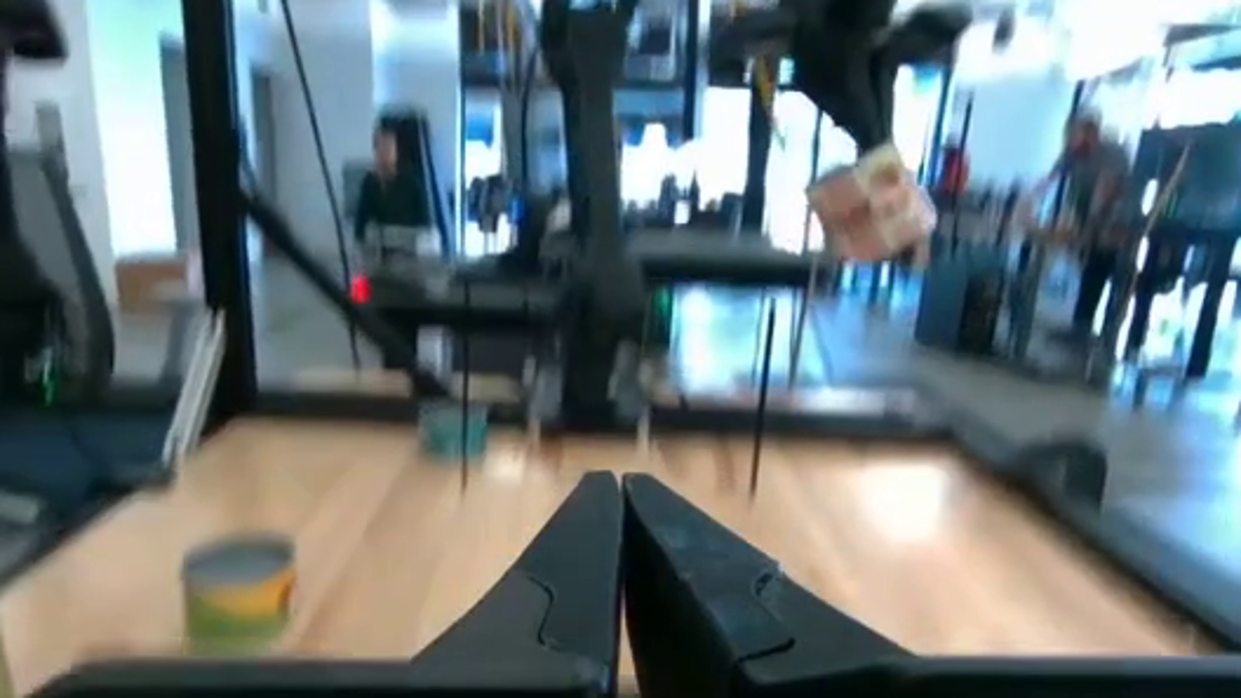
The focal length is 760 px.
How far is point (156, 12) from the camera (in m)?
3.539
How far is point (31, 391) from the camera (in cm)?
78.8
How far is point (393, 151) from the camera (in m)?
3.902
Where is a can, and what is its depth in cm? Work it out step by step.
Position in the image: (238, 572)
Endpoints: (187, 598), (292, 591)
Apparent size = sqrt((292 - 187)**2 + (598 - 591)**2) = 105 px
Actual size ~ 5.5 cm
Depth = focal length * actual size / apparent size = 760 * 5.5 / 105 = 39.8 cm
